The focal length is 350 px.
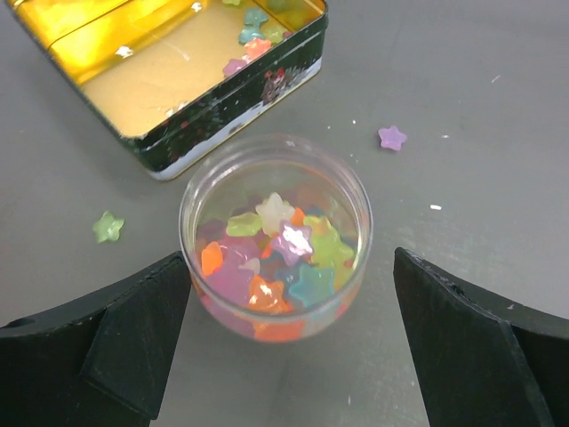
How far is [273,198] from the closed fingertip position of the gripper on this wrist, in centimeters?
3.2

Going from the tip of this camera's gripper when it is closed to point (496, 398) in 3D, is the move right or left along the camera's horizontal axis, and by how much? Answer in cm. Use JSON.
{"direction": "right", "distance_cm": 4.4}

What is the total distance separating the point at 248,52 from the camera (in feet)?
0.94

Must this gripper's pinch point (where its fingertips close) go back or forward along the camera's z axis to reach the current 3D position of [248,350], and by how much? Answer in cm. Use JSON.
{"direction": "forward", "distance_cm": 6.5}

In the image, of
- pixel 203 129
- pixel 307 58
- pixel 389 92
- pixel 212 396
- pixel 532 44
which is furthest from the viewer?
pixel 532 44

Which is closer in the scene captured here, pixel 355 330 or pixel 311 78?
pixel 355 330

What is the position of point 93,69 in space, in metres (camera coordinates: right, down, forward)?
(-0.161, -0.119, 0.284)

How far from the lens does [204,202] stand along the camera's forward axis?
0.16 meters

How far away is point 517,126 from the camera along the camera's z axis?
0.904ft

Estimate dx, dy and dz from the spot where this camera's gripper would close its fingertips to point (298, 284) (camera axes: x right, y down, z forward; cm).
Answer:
(0.3, 1.2, 0.3)

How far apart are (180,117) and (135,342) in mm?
152

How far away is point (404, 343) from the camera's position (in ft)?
0.71

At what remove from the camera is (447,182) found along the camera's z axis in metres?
0.26

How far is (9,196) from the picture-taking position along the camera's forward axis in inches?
9.72

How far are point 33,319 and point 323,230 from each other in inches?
4.43

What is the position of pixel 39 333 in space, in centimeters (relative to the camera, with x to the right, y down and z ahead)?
(-4.6, 2.2, 6.3)

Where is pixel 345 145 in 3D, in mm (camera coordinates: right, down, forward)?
(43, -53, 266)

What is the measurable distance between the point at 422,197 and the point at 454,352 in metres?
0.18

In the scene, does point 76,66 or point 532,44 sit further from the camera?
point 532,44

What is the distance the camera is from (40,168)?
0.837 ft

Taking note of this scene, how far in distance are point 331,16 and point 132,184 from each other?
0.748 feet

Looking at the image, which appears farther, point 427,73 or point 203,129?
point 427,73

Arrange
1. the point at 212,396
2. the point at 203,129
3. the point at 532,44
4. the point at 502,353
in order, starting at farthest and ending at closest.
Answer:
the point at 532,44, the point at 203,129, the point at 212,396, the point at 502,353

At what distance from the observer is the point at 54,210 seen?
0.800 ft

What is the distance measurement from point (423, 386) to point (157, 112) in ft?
0.83

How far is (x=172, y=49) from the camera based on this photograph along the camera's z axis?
0.956 ft

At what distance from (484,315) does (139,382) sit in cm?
9.4
